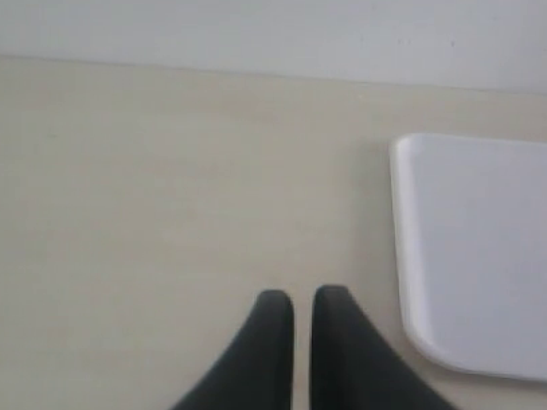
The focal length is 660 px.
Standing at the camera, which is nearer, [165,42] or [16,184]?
[16,184]

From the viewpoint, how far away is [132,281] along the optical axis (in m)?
0.419

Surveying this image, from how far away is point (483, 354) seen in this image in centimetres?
37.7

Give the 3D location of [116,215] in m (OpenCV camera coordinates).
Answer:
(-0.111, 0.007, 0.474)

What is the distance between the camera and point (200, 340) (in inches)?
14.94

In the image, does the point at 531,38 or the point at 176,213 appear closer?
the point at 176,213

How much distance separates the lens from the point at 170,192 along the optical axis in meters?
0.500

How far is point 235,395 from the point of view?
0.081 m

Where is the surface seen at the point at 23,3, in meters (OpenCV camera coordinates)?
(-0.246, -0.199, 0.664)

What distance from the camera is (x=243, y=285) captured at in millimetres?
419

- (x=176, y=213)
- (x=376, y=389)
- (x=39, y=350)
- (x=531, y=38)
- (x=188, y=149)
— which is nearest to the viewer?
(x=376, y=389)

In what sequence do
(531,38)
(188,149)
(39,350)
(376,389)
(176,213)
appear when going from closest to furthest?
1. (376,389)
2. (39,350)
3. (176,213)
4. (188,149)
5. (531,38)

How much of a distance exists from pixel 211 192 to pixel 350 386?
0.424 metres

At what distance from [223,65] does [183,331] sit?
1.211 feet

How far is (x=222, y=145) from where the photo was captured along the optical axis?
0.561 meters

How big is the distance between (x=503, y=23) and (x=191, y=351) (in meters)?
0.459

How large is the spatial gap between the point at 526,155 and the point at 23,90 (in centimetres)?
46.1

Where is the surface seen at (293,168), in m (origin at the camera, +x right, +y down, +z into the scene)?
(0.016, -0.030, 0.536)

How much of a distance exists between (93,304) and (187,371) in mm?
79

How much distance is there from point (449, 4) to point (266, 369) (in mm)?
609

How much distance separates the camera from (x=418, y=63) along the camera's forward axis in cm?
66.7

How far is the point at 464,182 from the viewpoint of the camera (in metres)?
0.520
